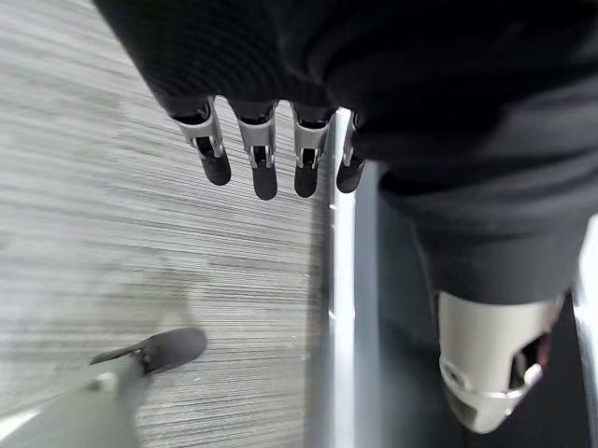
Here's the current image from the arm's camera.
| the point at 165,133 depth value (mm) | 546 |
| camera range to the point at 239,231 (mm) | 576 |
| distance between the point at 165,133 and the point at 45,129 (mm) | 178 |
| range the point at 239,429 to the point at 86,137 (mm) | 569 |
